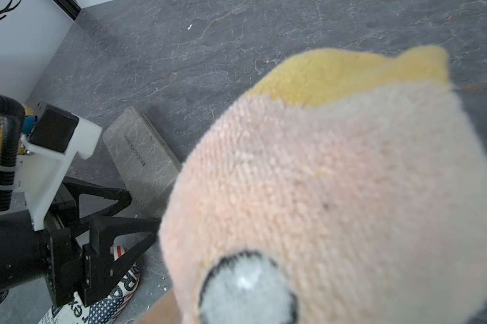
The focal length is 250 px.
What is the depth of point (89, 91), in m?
0.517
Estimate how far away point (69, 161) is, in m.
0.212
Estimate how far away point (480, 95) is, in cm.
23.8
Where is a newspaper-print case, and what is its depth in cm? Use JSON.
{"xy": [78, 320], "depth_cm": 27.2}
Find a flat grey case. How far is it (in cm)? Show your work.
Location: (142, 159)
Opposite edges: (119, 174), (170, 149)
Size in pixels = √((170 - 119)² + (174 - 149)²) = 57 px
Physical size ≈ 7.8 cm
Depth = focal length · physical size / size in pixels = 250 · 7.8 / 57 = 34.2 cm
